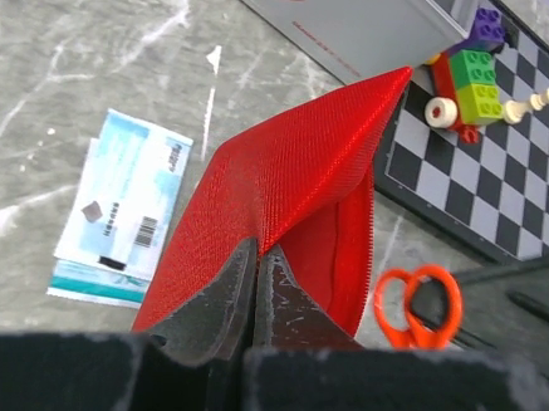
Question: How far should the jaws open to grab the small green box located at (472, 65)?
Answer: 1.5in

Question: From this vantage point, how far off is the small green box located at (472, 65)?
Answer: 17.2in

